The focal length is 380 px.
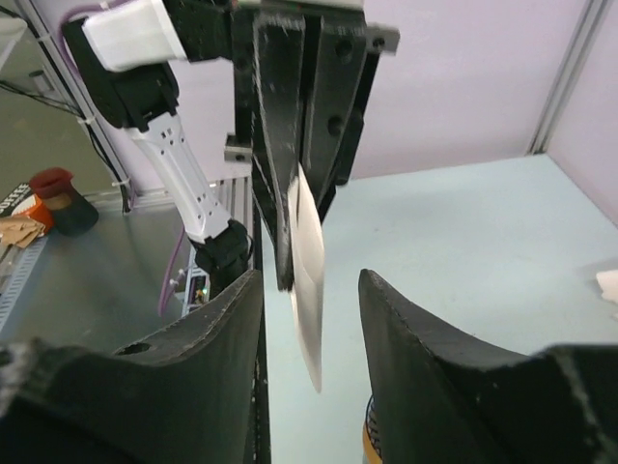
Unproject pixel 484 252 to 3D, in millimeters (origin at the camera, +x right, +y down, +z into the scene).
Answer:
(330, 36, 726)

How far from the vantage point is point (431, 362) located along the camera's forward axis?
6.0 centimetres

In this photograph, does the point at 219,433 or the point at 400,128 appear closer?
the point at 219,433

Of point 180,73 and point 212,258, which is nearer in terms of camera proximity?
point 212,258

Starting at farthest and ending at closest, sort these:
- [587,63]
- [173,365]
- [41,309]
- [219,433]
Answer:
[587,63], [41,309], [219,433], [173,365]

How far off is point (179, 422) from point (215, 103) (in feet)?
2.714

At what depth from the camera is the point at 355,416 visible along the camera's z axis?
54.0cm

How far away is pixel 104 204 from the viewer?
0.918 metres

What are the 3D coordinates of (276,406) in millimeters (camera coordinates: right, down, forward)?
(-54, 256, 558)

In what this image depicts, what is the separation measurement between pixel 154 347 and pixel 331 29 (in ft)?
0.474

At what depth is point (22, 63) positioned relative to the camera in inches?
26.82

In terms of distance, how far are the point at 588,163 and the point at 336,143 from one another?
0.864m

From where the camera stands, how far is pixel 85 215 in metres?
0.844

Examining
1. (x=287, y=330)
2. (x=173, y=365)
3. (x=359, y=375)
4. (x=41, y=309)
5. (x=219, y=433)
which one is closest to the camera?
(x=173, y=365)

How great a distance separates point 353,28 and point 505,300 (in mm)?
617

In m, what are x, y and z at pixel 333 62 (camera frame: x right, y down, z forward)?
(0.009, -0.076, 0.167)

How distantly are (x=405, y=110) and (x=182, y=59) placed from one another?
2.099 feet

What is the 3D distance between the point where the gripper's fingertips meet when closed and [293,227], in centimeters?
3.2

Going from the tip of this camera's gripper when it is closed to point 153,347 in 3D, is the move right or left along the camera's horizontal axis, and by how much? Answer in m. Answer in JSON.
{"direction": "left", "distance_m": 0.031}

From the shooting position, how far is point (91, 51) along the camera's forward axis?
0.406m

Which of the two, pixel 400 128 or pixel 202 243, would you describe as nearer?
pixel 202 243

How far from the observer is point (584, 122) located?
2.649ft

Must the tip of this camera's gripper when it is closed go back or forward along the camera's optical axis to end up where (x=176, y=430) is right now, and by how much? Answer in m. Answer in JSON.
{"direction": "back", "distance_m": 0.088}

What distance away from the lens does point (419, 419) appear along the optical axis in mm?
69

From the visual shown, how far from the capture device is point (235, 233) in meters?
0.631

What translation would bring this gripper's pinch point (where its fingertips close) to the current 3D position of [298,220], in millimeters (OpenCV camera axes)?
(-5, -23, 22)

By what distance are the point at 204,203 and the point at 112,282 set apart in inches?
12.67
